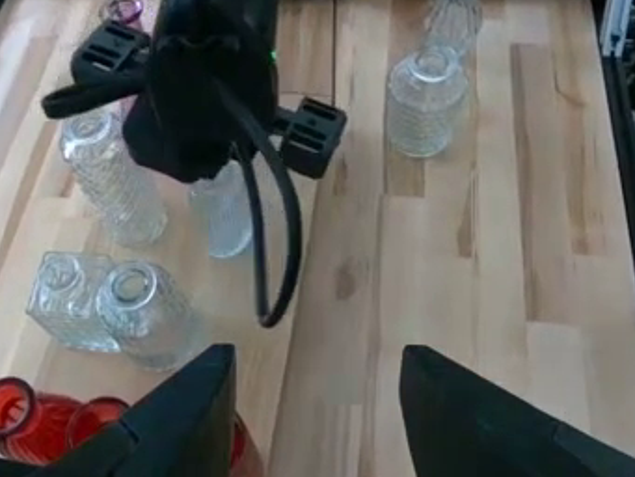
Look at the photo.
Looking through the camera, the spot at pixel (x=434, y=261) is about 55.6 centimetres away.
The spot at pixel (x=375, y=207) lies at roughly 58.8 centimetres from the camera.
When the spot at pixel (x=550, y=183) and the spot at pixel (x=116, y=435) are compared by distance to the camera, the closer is the spot at pixel (x=116, y=435).
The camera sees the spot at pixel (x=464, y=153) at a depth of 61.9 centimetres.
